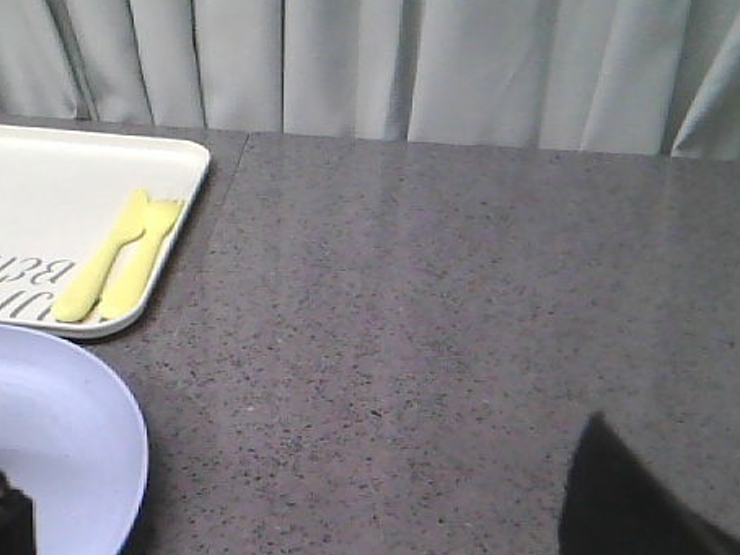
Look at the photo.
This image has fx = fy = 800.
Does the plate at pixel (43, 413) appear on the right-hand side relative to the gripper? nope
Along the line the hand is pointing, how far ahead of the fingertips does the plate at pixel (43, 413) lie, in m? about 0.272 metres
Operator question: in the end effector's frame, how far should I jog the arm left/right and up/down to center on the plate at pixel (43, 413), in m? left: 0.125 metres; down: 0.130 metres
